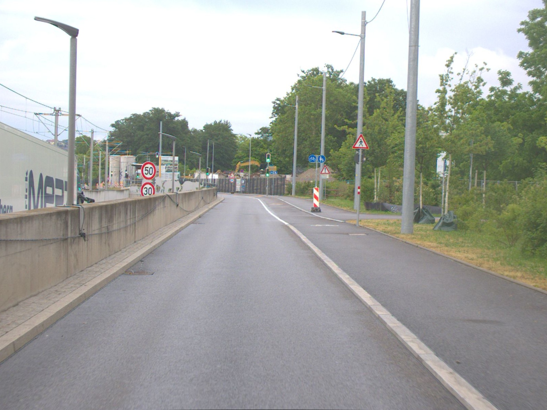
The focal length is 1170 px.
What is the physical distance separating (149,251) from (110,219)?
3.27 m

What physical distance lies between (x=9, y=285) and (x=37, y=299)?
5.12ft

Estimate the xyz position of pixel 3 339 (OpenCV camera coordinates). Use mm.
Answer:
(-2378, 1178, 10312)

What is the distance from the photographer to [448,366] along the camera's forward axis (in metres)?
9.54

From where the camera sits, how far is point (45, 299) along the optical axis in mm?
13547

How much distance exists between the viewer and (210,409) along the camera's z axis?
789 cm

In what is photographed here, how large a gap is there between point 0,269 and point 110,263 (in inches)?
321

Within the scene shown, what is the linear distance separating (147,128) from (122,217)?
50.1 ft

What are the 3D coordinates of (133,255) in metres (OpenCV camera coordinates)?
(-2.60, 0.93, 21.69)

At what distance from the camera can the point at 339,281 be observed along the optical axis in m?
18.1

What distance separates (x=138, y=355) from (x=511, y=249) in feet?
57.1

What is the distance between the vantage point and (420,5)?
33.6 meters

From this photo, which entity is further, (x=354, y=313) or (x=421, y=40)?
(x=421, y=40)

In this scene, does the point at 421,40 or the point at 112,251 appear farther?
the point at 421,40

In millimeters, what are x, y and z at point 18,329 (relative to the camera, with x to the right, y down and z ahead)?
(-2390, 1157, 10965)

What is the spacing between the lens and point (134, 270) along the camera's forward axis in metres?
19.6

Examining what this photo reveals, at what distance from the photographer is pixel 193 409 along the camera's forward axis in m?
7.91

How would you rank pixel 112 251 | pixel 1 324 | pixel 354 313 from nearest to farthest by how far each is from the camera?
pixel 1 324, pixel 354 313, pixel 112 251

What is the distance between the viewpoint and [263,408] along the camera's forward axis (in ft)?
26.1

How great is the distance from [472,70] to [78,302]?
26.3 meters

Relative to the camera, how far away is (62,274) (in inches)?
591

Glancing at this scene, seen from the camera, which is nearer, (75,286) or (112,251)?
(75,286)

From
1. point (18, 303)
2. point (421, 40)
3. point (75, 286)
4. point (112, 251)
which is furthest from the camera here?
point (421, 40)
